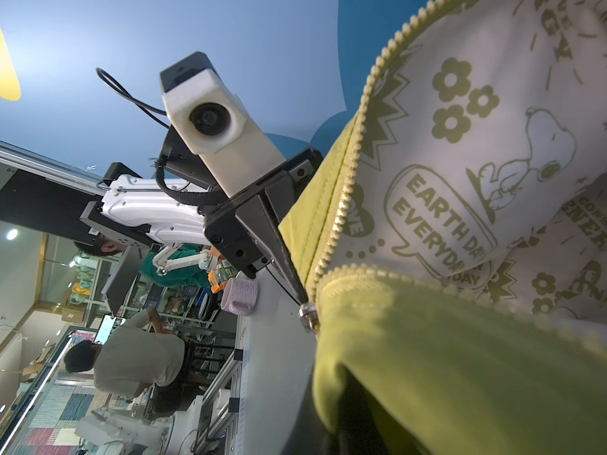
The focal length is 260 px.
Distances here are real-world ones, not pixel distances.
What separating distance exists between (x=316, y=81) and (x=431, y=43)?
55.6cm

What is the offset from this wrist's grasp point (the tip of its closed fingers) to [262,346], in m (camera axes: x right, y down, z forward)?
(-0.107, 0.235, 0.583)

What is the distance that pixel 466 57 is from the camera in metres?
0.084

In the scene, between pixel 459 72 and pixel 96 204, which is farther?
pixel 96 204

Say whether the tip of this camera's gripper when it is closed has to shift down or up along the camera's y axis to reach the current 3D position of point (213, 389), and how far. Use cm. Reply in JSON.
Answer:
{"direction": "down", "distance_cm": 42.6}

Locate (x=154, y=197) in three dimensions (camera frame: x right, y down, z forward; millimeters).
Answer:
(-205, -41, 376)

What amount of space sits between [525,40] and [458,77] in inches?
1.21

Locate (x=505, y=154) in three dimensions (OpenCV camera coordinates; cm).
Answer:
(8.4, -2.9, 9.7)

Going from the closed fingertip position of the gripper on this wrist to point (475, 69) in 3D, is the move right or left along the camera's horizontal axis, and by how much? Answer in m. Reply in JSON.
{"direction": "right", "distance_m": 0.055}

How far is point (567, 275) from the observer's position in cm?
18.2

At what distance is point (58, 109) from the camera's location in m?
0.592

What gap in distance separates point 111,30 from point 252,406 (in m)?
0.778

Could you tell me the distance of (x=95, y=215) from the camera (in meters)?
0.368

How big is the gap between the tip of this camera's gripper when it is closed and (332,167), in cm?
6.9

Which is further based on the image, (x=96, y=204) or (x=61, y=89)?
(x=61, y=89)

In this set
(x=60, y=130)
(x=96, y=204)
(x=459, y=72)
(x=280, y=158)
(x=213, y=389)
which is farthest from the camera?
(x=213, y=389)

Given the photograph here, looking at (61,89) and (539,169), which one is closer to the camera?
(539,169)

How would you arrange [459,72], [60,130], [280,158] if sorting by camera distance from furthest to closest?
[60,130] → [280,158] → [459,72]

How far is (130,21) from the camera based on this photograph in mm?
483

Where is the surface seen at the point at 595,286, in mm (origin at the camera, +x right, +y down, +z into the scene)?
(204, 39, 162)

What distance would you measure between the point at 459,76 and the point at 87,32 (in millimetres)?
677

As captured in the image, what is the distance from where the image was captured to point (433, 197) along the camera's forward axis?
0.102 m

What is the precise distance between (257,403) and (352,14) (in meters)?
0.812

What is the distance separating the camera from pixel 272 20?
1.623ft

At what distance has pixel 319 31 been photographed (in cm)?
51.1

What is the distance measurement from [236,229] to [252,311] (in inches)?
27.43

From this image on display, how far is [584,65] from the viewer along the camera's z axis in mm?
93
